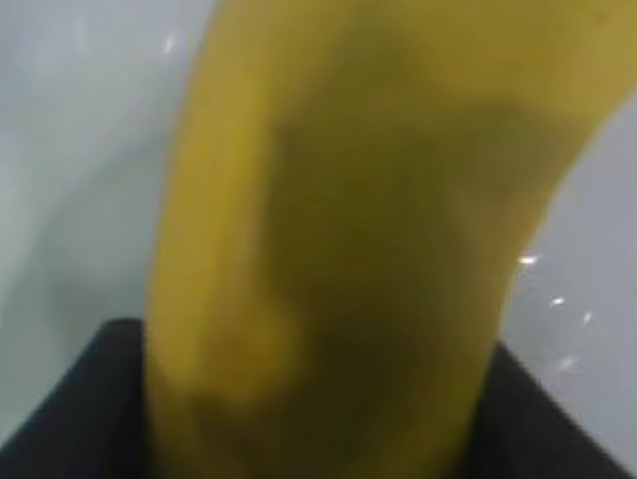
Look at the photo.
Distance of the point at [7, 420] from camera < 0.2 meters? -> yes
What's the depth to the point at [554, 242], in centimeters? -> Roughly 20.3 centimeters from the viewpoint.
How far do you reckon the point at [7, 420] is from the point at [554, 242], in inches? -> Just about 4.1 inches.
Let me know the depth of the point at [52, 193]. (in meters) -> The depth is 0.165 meters.
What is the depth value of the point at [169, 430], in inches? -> 3.9 inches, roughly.
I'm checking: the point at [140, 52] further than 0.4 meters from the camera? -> no
